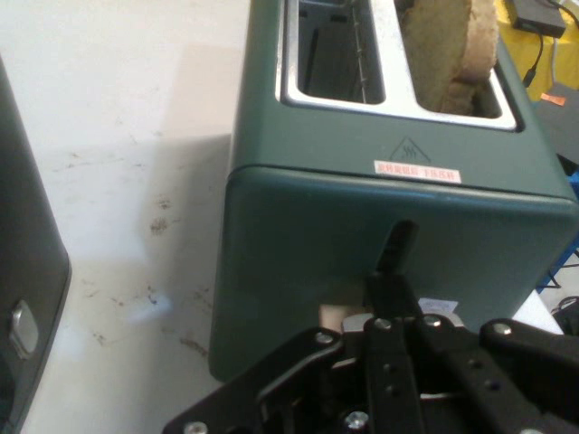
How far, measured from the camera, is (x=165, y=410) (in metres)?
0.275

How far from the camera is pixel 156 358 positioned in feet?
0.962

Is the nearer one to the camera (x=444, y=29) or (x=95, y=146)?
(x=444, y=29)

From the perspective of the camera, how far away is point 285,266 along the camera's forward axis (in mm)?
206

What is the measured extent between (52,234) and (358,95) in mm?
171

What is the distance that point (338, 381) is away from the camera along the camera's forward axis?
136 millimetres

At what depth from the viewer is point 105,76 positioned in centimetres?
44.7

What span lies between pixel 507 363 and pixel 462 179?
71mm

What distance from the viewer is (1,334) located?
0.757 ft

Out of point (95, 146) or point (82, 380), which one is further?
point (95, 146)

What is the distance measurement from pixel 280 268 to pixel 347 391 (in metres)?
0.075

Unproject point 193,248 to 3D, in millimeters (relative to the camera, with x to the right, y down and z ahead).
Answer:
(-61, 20, 345)

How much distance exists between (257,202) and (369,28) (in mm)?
117

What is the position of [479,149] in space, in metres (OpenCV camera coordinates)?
(0.068, -0.024, 0.198)

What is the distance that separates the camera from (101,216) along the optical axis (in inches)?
13.84

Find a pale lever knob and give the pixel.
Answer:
[343, 316]

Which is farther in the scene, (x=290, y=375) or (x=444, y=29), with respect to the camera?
(x=444, y=29)

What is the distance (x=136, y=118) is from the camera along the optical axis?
16.48 inches
